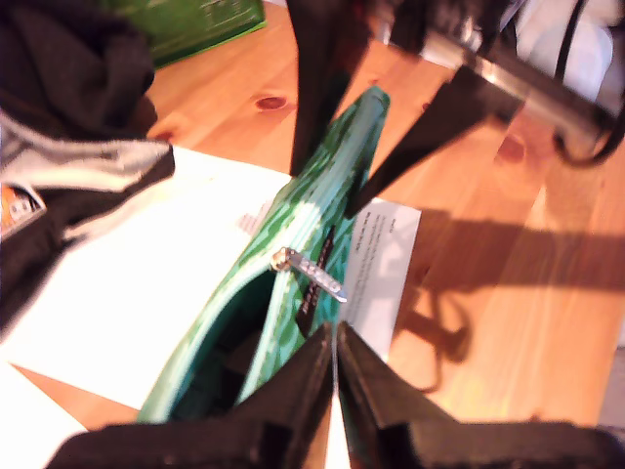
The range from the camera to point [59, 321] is 0.298 m.
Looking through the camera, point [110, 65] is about 0.360 m away.
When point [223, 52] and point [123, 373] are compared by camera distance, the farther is point [223, 52].
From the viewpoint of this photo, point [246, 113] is 0.428 m away.
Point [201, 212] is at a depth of 0.356 m.
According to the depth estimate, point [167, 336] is 0.295 m from the camera.
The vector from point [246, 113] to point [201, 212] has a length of 0.125 m.
